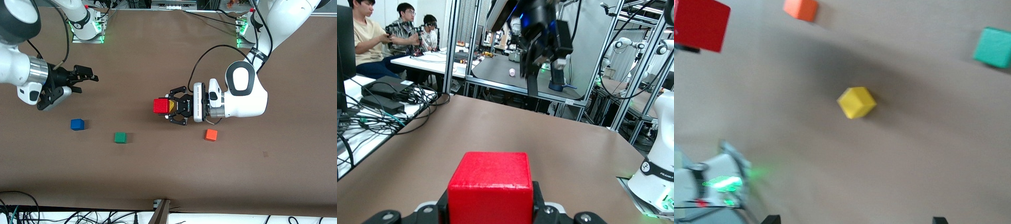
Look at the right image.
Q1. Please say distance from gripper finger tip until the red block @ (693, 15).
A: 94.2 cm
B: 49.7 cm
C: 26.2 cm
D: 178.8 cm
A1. C

